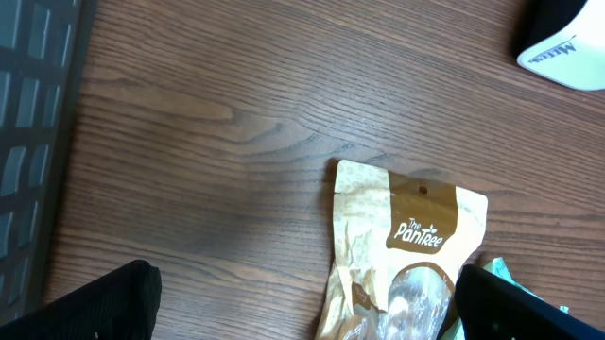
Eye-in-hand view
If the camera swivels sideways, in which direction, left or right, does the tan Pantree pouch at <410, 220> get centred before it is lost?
right
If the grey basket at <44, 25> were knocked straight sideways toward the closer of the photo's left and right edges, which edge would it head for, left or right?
left
